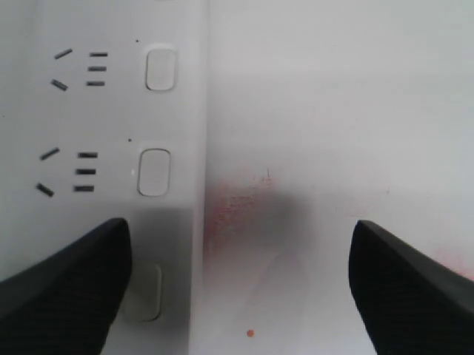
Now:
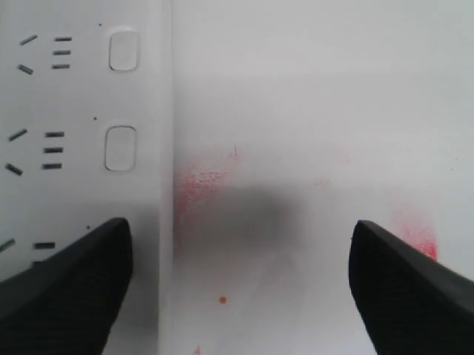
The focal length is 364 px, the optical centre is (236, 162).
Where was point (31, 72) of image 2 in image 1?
[65, 88]
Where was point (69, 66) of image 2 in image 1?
[104, 83]
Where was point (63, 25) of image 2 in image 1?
[99, 40]
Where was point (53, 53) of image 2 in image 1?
[88, 69]
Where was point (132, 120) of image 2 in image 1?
[168, 143]
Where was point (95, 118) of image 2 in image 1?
[129, 140]
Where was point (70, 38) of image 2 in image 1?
[106, 54]
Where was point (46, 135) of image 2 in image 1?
[78, 155]
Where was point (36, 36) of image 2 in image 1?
[71, 50]
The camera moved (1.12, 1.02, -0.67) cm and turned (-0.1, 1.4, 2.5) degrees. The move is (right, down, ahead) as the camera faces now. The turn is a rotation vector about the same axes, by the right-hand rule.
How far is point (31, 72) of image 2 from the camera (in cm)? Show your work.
In image 1: (65, 88)
Lens distortion: small
Corrected for the turn = (65, 88) rotated by (0.1, -1.4, -2.5) degrees = (51, 94)
Disparity in y = 94 − 72 = 22 px
Pixels from centre = 94 − 162 = -68 px
Depth = (focal length × move down − pixels from centre × move ahead) / disparity = (364 × 1.02 − (-68) × (-0.67)) / 22 = (371.28 − 45.56) / 22 = 325.72 / 22 = 14.8 cm
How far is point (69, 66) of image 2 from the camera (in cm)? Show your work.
In image 1: (104, 83)
Lens distortion: small
Corrected for the turn = (104, 83) rotated by (0.1, -1.4, -2.5) degrees = (90, 88)
Disparity in y = 88 − 66 = 22 px
Pixels from centre = 88 − 162 = -74 px
Depth = (focal length × move down − pixels from centre × move ahead) / disparity = (364 × 1.02 − (-74) × (-0.67)) / 22 = (371.28 − 49.58) / 22 = 321.7 / 22 = 14.6 cm
